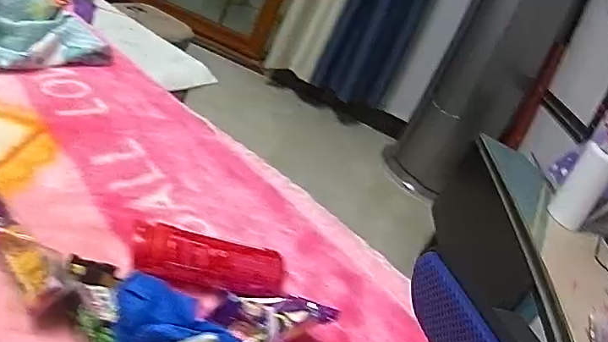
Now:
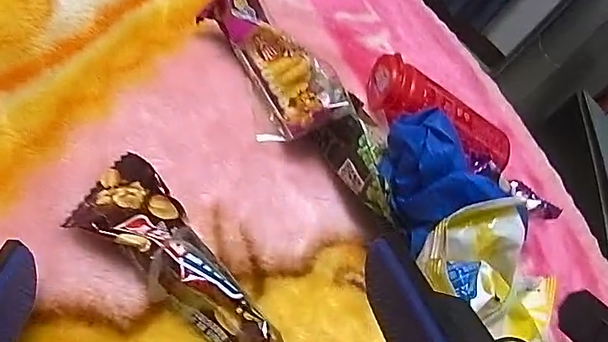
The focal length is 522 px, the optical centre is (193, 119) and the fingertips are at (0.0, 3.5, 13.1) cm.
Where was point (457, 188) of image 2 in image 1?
[155, 336]
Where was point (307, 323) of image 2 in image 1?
out of view
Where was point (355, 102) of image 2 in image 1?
[101, 271]
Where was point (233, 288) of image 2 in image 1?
out of view
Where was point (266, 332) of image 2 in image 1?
out of view
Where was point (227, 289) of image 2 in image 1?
out of view
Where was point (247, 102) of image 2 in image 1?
[4, 292]
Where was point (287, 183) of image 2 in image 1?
out of view
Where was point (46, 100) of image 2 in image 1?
out of view
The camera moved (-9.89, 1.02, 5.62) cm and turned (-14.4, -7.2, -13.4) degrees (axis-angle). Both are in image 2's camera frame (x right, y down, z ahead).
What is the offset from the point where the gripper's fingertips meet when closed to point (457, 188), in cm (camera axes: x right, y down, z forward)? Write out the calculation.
In image 1: (155, 336)
Lens distortion: too large to triangulate
Estimated depth ≈ 16.8 cm
Right of the camera ≈ 9.4 cm
Down from the camera ≈ 2.4 cm
From the fingertips = (right, down, depth) − fingertips = (9.4, 2.4, 16.8) − (0.0, 3.5, 13.1) = (9.4, -1.1, 3.7) cm
Between the fingers? no
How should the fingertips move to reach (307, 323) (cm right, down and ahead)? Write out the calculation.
In image 1: out of view, so can't triangulate
Estimated depth ≈ 15.7 cm
Right of the camera ≈ 3.7 cm
Down from the camera ≈ 6.6 cm
From the fingertips = (right, down, depth) − fingertips = (3.7, 6.6, 15.7) − (0.0, 3.5, 13.1) = (3.7, 3.1, 2.6) cm
Between the fingers? no
